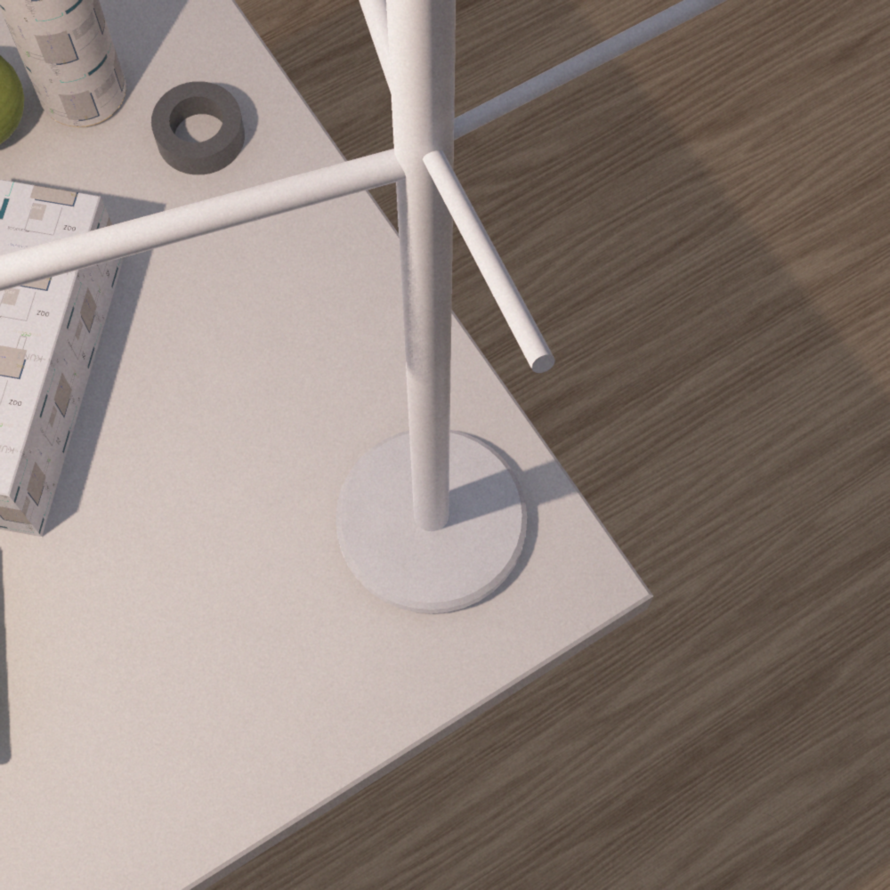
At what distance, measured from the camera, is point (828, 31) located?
1.99 m

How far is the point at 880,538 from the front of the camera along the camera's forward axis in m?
1.74

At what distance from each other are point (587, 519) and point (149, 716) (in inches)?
10.18

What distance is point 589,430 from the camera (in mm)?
1789

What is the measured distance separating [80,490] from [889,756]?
3.579ft

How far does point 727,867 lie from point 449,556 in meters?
0.92

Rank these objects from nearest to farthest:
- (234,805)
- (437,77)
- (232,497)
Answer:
(437,77)
(234,805)
(232,497)

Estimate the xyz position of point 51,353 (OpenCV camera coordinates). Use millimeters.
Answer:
(-207, -48, 811)

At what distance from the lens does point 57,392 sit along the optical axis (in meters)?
0.83

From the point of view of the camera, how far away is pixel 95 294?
0.87 meters

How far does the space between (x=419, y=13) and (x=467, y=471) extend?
17.85 inches

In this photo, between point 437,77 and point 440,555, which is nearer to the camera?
point 437,77

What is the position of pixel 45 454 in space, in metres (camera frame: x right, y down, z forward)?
(-0.214, 0.005, 0.829)

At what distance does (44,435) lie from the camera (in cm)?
82.2

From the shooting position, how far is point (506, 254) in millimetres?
1870

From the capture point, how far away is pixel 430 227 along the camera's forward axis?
522mm

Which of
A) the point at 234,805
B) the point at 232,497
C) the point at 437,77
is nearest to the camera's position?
the point at 437,77

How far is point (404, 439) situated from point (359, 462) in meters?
0.03

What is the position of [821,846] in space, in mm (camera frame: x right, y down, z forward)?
(395, 421, 1621)

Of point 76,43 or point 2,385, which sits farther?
point 76,43

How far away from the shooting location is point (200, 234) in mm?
483

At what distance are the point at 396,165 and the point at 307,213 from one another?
0.44m
